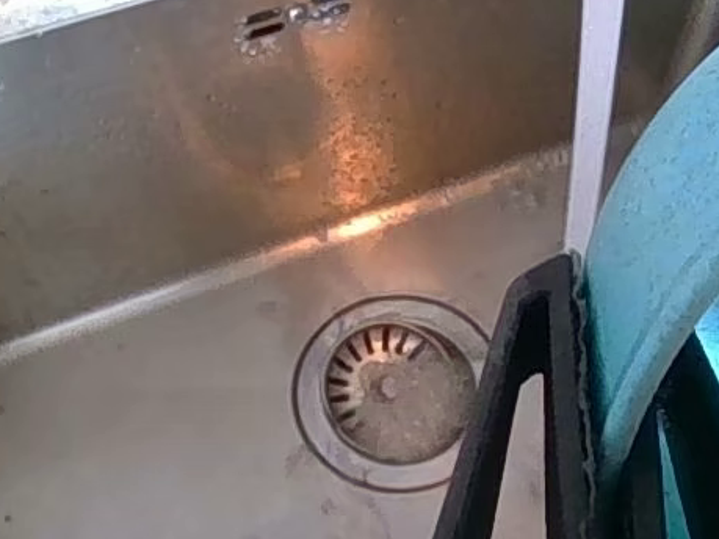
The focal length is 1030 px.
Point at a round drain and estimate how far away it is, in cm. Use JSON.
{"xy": [393, 356], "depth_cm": 57.8}
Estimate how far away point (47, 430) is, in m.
0.543
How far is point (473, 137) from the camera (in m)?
0.590
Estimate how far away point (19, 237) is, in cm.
49.4
